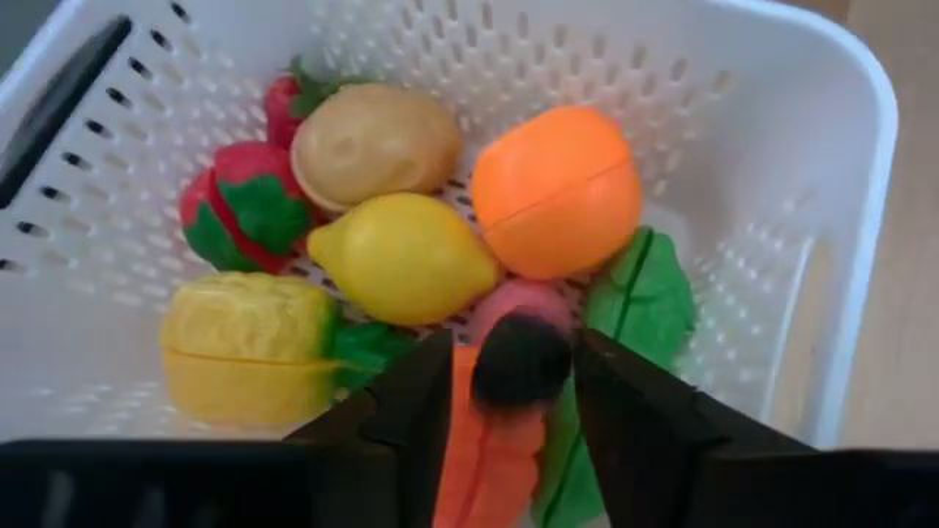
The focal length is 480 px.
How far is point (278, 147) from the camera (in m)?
0.165
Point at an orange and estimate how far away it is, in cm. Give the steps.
Position in the image: (555, 188)
Edges: (482, 232), (631, 158)
Apparent size = sqrt((631 - 482)^2 + (232 - 158)^2) = 166 px
Real size: about 4.7 cm
Depth = focal length * real size / apparent size = 480 * 4.7 / 166 = 13.6 cm
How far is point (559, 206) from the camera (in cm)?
13.1
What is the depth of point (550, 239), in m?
0.136
